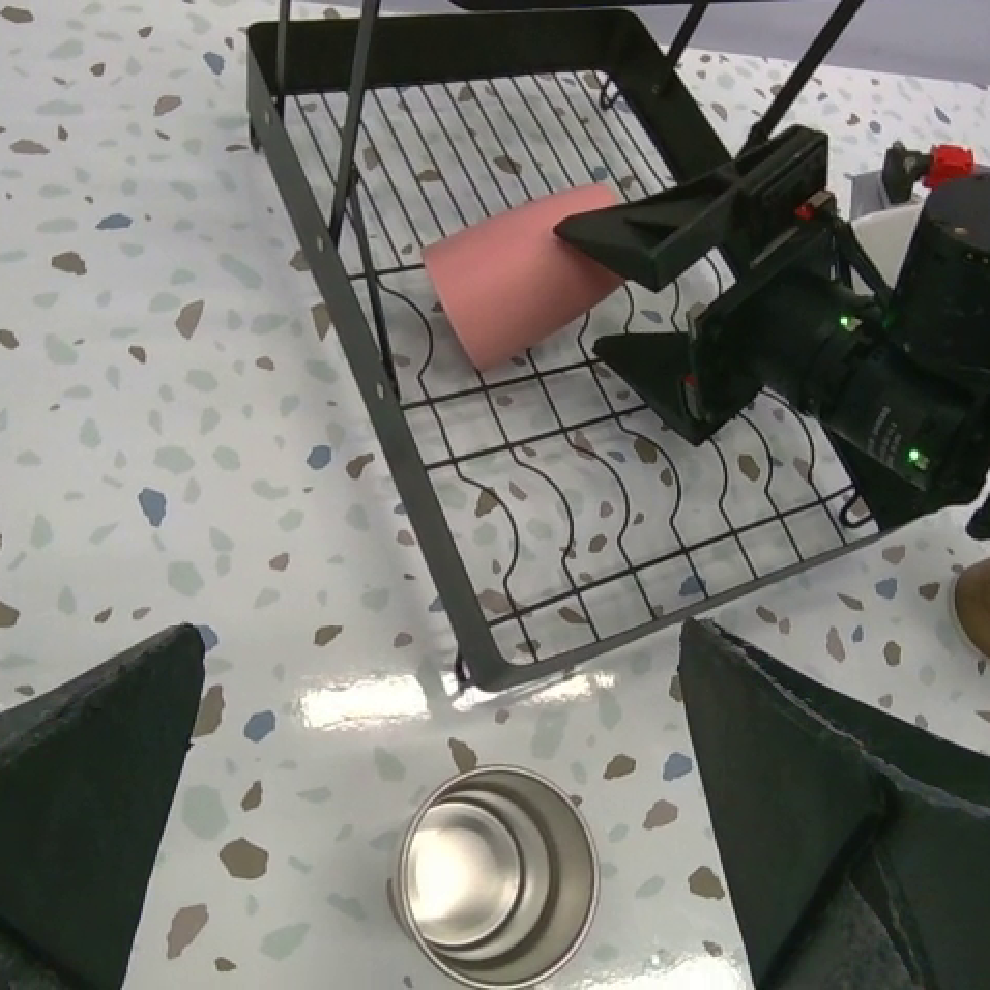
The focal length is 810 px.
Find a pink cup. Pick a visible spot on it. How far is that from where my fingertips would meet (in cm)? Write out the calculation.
Where the fingertips would meet: at (442, 633), depth ≈ 14.8 cm
Pink cup: at (512, 284), depth ≈ 42.1 cm
Ahead = object depth - fingertip depth = 42.1 - 14.8 = 27.3 cm
Right of the fingertips ≈ 2.1 cm
Down from the fingertips ≈ -13.6 cm
Distance = √(ahead² + right² + down²) = √(27.3² + 2.1² + (-13.6)²) = 30.6 cm
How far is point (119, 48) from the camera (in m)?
0.525
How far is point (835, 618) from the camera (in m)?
0.483
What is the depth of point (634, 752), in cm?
41.8
